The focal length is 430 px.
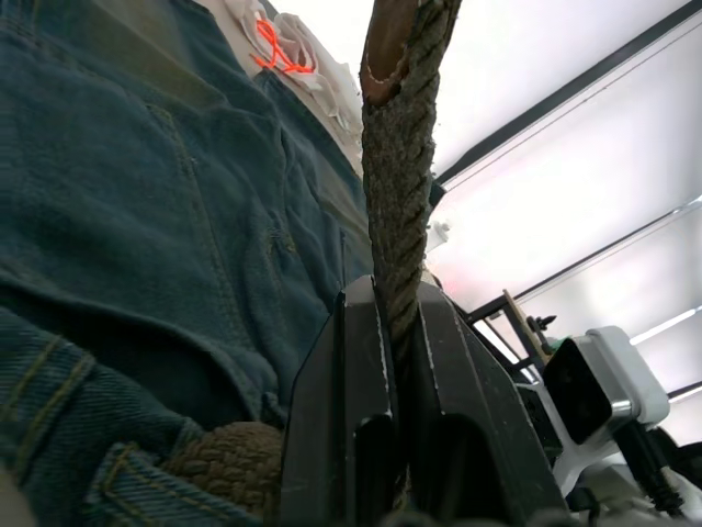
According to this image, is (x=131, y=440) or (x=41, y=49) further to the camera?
(x=41, y=49)

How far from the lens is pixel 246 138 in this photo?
12.92 inches

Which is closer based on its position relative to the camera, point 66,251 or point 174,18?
point 66,251

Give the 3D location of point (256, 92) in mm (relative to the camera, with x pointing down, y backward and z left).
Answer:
(-148, -369, 82)

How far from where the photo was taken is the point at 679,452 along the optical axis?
20.3cm

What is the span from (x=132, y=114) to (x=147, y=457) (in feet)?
0.637

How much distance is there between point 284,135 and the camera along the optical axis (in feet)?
1.273

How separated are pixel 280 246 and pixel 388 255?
217 millimetres

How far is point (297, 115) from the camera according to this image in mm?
514

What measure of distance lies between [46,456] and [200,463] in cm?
3.5

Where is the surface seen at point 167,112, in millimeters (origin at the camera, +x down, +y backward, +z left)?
(-94, -263, 113)

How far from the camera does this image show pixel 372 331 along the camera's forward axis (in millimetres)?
69

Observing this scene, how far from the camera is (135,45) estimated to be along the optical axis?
0.274 metres

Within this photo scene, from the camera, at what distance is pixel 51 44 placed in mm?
205

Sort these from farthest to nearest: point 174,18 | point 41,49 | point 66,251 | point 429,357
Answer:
point 174,18 > point 41,49 > point 66,251 > point 429,357

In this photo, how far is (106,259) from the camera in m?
0.163

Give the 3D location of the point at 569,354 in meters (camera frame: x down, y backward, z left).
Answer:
(0.044, -0.210, -0.107)

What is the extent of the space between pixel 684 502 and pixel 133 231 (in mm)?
270

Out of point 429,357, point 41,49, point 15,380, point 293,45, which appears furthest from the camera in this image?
point 293,45

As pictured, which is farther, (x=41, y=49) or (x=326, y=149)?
(x=326, y=149)

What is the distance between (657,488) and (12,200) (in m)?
0.281

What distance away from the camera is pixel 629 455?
0.196 m

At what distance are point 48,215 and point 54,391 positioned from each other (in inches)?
3.02
